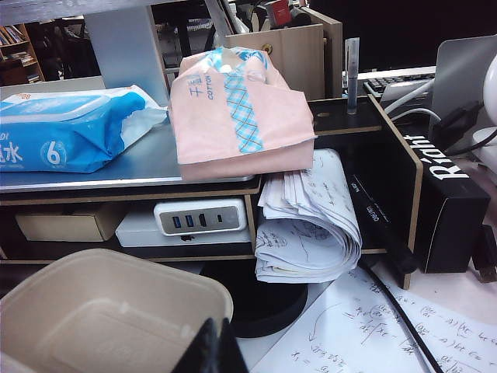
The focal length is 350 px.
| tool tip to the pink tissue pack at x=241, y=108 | 20 cm |
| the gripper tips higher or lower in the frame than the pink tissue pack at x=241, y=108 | lower |
